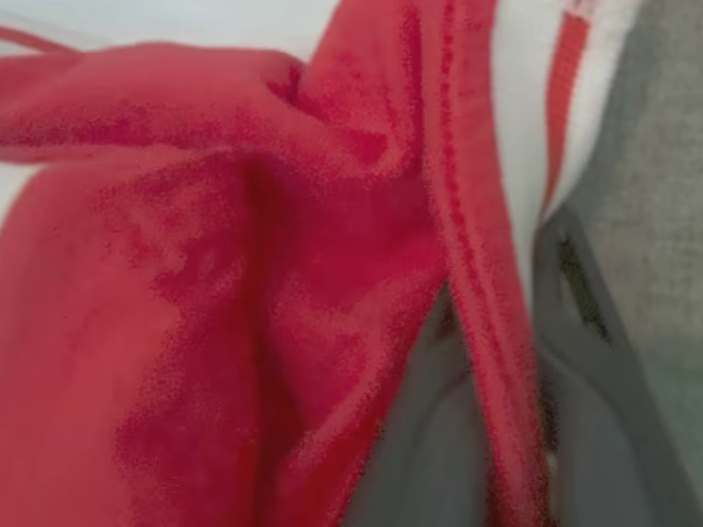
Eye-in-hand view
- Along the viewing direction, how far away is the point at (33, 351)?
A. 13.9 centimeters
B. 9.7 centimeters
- B
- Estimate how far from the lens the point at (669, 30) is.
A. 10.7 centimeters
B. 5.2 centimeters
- A
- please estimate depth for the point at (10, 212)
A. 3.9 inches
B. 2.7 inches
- A
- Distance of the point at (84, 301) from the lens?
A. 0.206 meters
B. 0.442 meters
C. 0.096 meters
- C
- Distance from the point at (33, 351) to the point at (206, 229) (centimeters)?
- 2.3 centimeters
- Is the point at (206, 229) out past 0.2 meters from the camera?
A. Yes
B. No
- B
